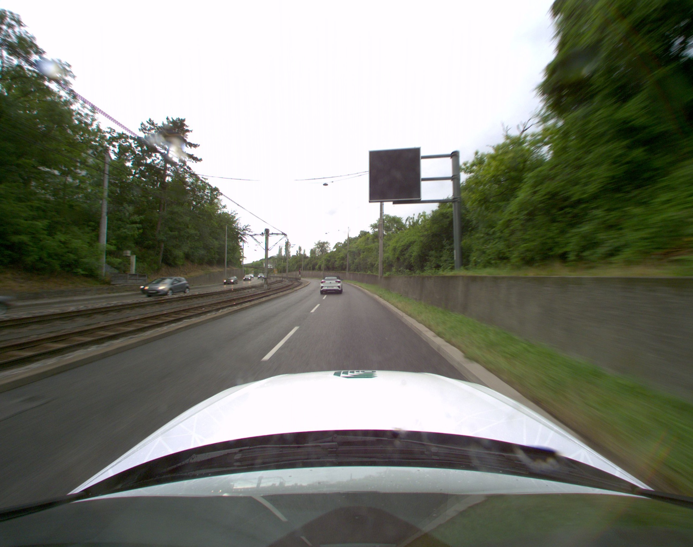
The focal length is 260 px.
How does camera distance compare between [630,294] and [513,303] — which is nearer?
[630,294]

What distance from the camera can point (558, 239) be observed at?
252 inches

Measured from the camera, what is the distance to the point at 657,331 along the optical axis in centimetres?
275

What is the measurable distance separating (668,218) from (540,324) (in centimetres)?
263

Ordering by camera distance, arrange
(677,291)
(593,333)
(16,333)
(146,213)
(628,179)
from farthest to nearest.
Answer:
(146,213) → (16,333) → (628,179) → (593,333) → (677,291)

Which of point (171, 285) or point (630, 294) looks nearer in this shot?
point (630, 294)

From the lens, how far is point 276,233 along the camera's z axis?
3066 centimetres

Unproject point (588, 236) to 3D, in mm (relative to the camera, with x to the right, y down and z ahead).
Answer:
(5121, -758, 5602)

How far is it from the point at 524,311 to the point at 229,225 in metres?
59.4

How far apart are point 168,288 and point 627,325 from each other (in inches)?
955

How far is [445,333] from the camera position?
221 inches

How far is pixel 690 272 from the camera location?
2767mm

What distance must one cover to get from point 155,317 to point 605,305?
43.1 feet

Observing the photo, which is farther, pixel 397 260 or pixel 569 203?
pixel 397 260

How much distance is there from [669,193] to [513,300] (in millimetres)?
3215

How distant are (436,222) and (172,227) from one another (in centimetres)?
3008

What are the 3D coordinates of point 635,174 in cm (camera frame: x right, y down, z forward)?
(590, -199, 538)

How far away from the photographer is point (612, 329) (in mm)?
3214

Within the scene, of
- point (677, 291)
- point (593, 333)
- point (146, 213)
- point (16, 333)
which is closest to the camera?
point (677, 291)

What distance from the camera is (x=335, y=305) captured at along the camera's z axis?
12680mm

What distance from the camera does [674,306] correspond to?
262cm

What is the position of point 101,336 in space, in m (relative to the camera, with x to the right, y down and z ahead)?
(-6.25, 1.61, 6.49)

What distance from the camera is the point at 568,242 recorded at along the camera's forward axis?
6.22m
